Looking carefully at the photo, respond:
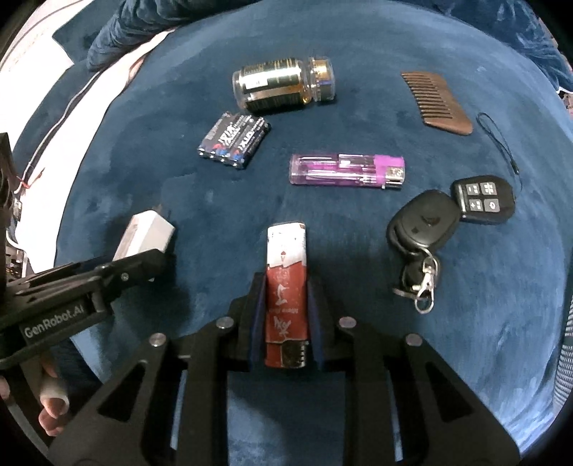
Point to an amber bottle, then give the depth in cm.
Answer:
(283, 86), 15.2 cm

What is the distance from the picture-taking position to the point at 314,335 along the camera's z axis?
80 millimetres

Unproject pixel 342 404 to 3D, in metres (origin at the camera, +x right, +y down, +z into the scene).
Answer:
(0.035, 0.103, 0.096)

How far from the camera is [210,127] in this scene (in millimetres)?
184

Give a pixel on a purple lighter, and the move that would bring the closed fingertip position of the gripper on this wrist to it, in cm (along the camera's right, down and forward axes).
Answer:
[347,170], offset (4.1, -7.4, 0.5)

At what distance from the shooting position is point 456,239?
109 mm

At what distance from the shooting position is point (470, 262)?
0.102 m

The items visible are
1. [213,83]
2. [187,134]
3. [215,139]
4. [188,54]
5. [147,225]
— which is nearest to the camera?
[147,225]

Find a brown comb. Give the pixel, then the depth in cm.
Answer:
(437, 102), 13.7 cm

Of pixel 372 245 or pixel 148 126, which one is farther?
pixel 148 126

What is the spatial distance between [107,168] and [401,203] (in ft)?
1.063

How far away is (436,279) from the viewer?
0.100 metres

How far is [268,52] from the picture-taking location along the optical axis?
0.213 metres

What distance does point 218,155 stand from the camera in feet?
0.530

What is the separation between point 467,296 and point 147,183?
274 millimetres

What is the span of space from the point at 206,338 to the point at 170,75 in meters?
0.376

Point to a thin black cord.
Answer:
(500, 143)

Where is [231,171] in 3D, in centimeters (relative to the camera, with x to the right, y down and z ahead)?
(-4.0, -4.4, 16.2)

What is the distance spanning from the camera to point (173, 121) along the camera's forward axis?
0.203m

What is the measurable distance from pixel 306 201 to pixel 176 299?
0.376ft

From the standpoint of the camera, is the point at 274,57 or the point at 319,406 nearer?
the point at 319,406
